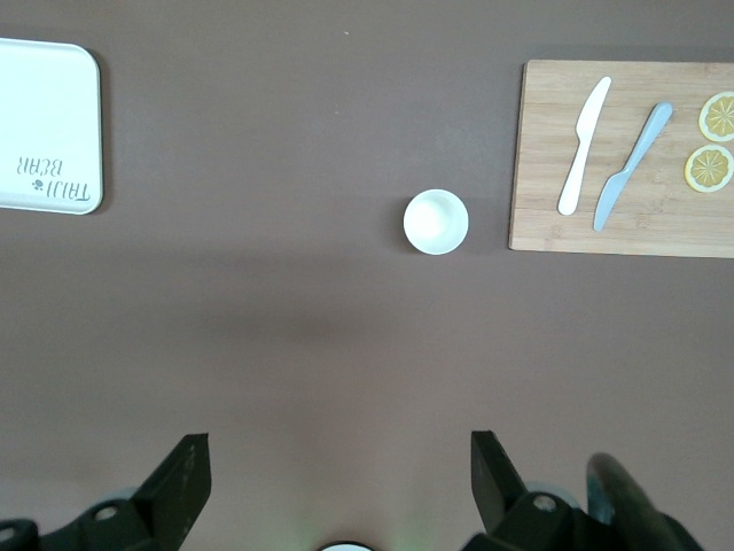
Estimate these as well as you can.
At which pixel can you see the wooden cutting board, and how far away, in centimeters? Write 'can't see it' for anything that's not in the picture.
=> (539,149), 57.1 cm
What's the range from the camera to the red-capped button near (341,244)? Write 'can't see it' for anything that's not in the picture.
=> can't see it
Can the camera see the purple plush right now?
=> No.
Distance from pixel (358,29) to pixel (432,340)?
=> 42.6 cm.
